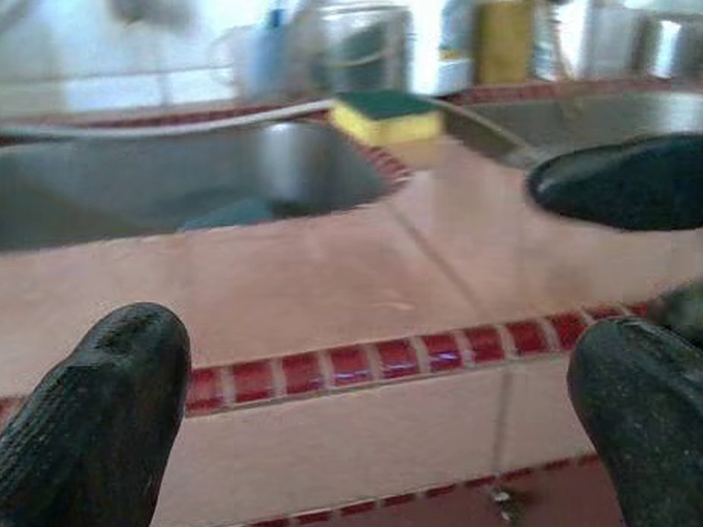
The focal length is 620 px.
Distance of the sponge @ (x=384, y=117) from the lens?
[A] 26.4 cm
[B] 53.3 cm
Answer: B
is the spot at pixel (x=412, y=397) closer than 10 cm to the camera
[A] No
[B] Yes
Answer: A
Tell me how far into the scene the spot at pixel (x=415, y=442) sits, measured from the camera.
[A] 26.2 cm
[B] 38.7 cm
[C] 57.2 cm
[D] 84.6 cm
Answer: A
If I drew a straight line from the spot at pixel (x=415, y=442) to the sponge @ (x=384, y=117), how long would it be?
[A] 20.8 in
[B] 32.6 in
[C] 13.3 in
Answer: C
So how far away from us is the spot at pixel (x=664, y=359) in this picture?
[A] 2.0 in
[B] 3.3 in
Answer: B
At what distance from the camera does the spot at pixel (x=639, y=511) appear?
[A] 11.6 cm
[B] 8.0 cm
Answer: B
